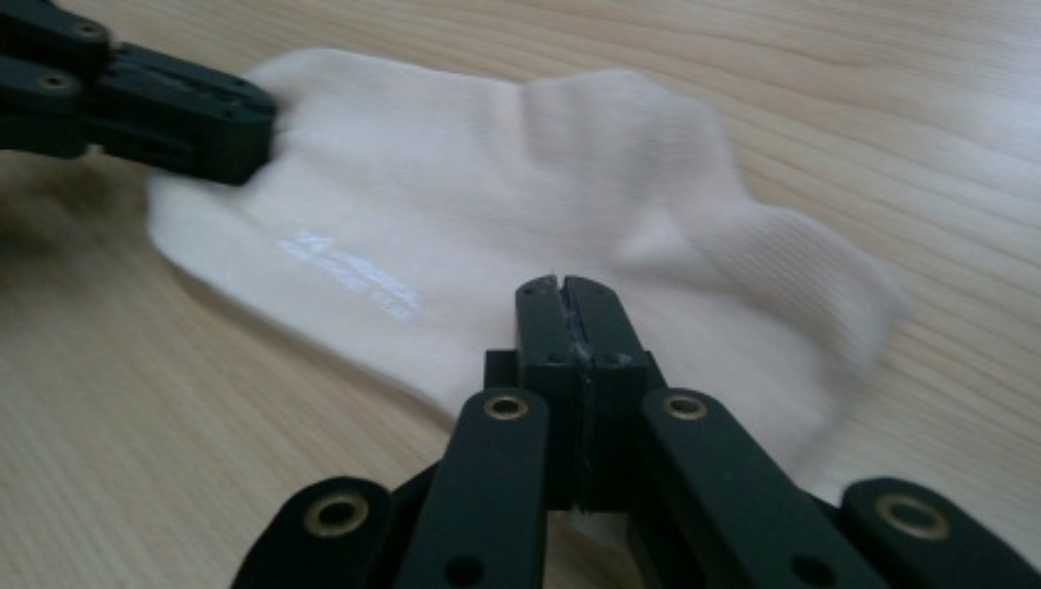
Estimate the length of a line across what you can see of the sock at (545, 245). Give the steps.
Real size ≈ 19.7 cm
Edges: (151, 180), (902, 305)
Size in the image = √((902 - 151)² + (305 - 180)²) = 761 px
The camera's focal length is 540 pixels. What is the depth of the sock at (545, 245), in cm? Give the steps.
Depth = focal length · real size / size in the image = 540 · 19.7 / 761 = 14.0 cm
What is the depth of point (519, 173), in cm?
13.4
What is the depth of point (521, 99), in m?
0.142
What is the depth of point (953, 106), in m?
0.133
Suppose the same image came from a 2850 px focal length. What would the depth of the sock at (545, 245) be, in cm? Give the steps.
Depth = focal length · real size / size in the image = 2850 · 19.7 / 761 = 73.8 cm
